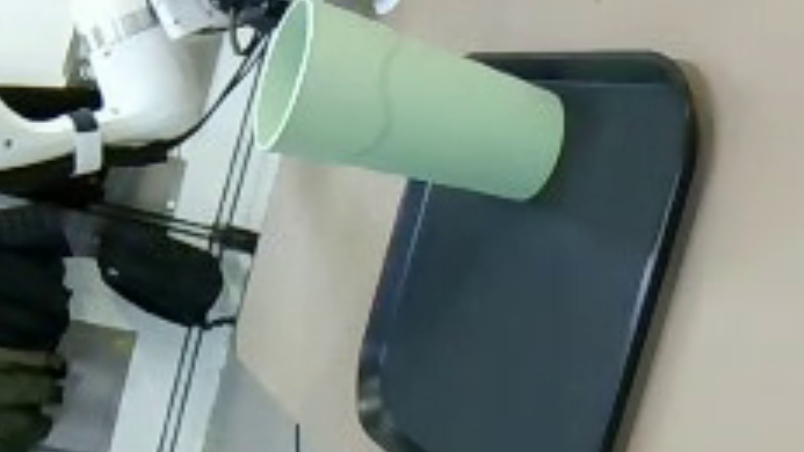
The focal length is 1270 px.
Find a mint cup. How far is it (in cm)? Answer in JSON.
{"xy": [353, 92], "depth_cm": 62.8}
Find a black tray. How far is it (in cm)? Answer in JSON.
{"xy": [516, 307], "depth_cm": 71.2}
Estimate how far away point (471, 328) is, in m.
0.758
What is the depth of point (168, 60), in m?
1.158
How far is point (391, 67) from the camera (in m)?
0.637
